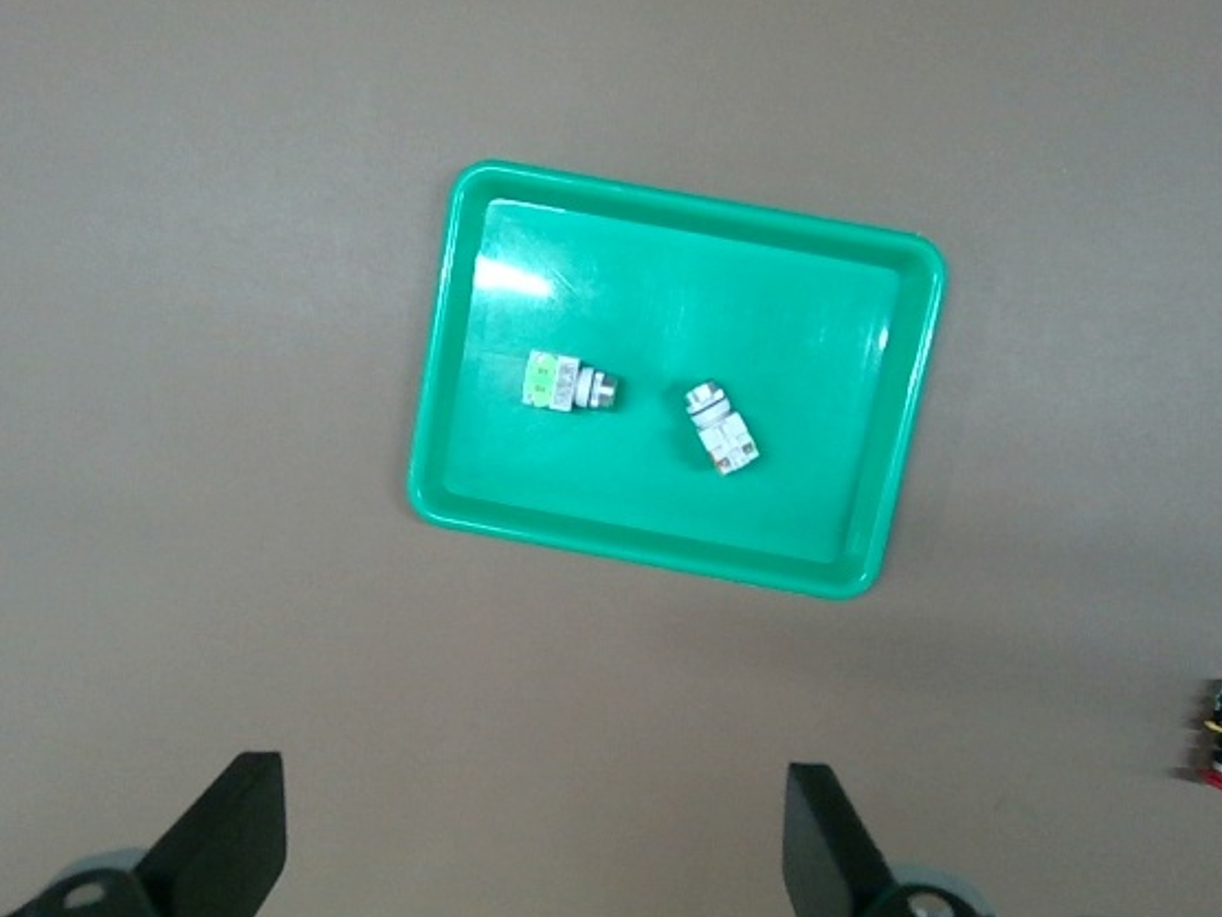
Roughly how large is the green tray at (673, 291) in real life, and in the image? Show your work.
True span ≈ 33.7 cm
Edges: (430, 338), (913, 423)
Span in pixels = √((913 - 430)² + (423 - 338)²) = 490 px
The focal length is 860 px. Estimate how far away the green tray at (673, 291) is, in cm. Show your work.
Depth = focal length · true span / span in pixels = 860 · 33.7 / 490 = 59.1 cm
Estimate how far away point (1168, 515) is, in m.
0.607
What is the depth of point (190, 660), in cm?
65.4
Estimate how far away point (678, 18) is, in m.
0.572
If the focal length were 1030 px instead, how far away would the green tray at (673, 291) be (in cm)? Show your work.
Depth = focal length · true span / span in pixels = 1030 · 33.7 / 490 = 70.8 cm
